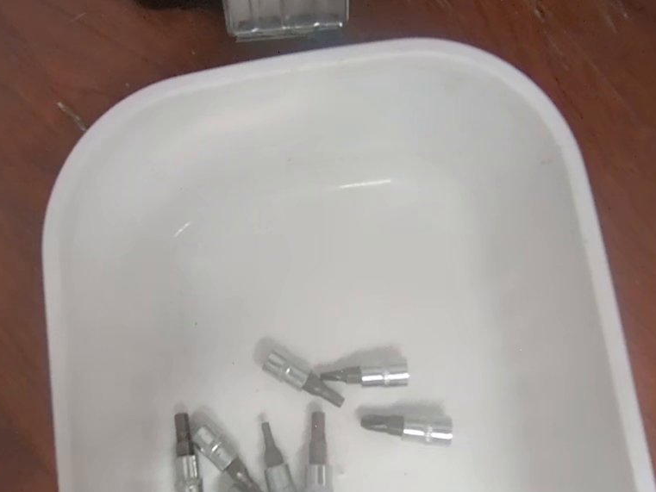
Length of the straight line joining the shallow white plastic storage box located at (341, 250) and the point at (303, 429)?
7 cm
dist the point at (501, 308) to the point at (204, 213)?
13 cm
Estimate the camera's range to the point at (303, 429).
22 cm
Estimate the distance that separates the point at (526, 476) and the point at (446, 262).
8 cm
Tell me the distance between the camera and the shallow white plastic storage box located at (341, 250).
24 cm
Find the distance between the point at (446, 262) and the camera.
24 cm
How far does the point at (226, 109) lie from the point of view of this shot?
23 cm
